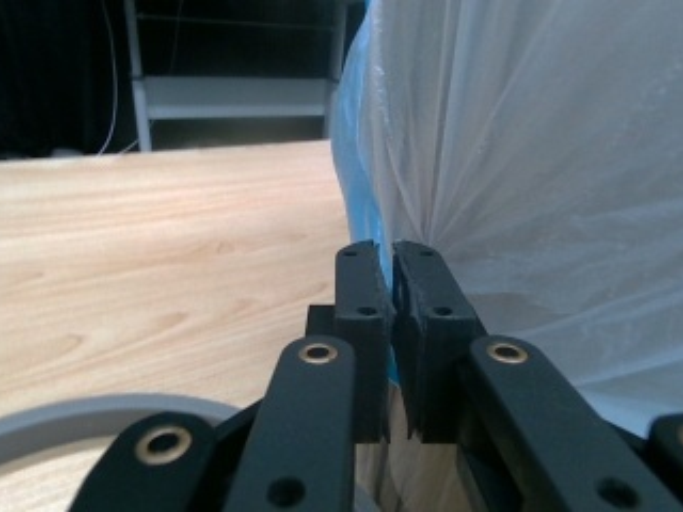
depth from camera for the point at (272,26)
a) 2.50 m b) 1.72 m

b

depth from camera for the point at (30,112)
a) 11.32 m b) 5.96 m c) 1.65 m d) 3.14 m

c

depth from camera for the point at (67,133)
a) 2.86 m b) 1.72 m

b

